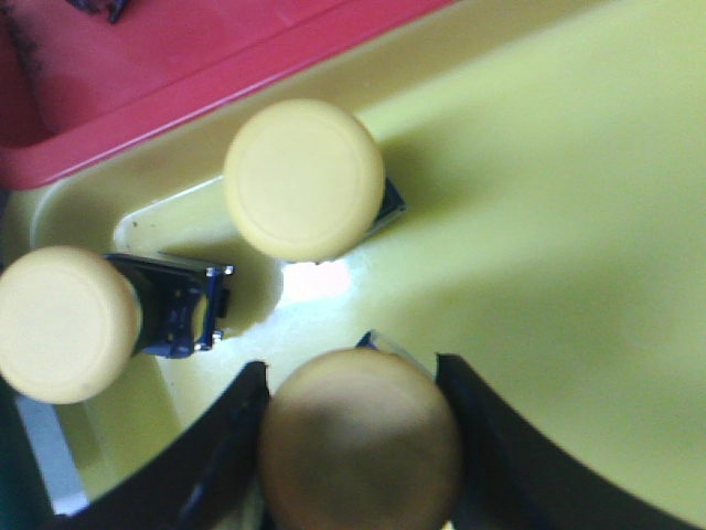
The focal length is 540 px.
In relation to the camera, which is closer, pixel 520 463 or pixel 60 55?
pixel 520 463

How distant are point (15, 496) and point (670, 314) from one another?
21.0 cm

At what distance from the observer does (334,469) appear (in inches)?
3.51

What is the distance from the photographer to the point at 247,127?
129 millimetres

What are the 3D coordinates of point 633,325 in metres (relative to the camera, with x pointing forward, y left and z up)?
(0.190, -0.098, -0.025)

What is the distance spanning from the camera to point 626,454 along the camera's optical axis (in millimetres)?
190

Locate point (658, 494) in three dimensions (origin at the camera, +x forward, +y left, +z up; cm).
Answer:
(18.8, -10.6, -8.3)

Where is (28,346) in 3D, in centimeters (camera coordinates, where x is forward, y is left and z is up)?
(13.4, 7.9, -2.3)

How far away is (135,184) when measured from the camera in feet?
0.66

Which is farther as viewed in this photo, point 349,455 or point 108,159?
point 108,159

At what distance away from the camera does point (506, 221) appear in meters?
0.20

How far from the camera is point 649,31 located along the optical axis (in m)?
0.19

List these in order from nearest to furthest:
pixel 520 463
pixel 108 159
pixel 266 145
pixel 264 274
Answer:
1. pixel 520 463
2. pixel 266 145
3. pixel 108 159
4. pixel 264 274

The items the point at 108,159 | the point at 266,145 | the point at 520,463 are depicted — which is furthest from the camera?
the point at 108,159

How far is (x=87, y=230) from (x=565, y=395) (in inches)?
7.18

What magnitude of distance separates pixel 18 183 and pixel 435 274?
0.15 metres

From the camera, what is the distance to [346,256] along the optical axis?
203 mm

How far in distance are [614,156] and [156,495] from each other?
0.18m

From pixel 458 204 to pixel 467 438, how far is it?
0.393 ft

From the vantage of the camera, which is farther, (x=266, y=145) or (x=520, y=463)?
(x=266, y=145)

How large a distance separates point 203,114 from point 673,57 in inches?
6.34

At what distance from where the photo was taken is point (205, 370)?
0.688ft

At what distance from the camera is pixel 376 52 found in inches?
7.01
